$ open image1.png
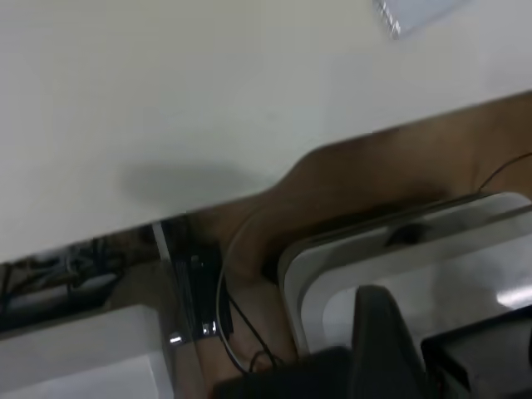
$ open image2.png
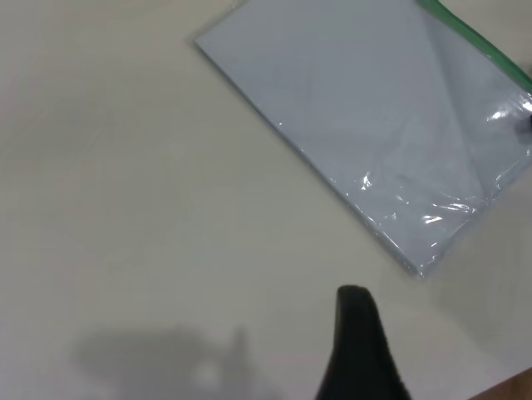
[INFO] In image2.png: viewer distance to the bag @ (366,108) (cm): 52
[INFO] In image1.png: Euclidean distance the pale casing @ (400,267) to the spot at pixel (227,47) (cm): 44
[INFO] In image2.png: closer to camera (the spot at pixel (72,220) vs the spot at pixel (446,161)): spot at pixel (72,220)
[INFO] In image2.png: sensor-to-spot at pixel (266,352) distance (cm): 45
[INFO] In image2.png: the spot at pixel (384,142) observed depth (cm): 51
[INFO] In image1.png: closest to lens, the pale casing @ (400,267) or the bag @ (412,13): bag
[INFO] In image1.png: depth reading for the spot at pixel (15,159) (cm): 42
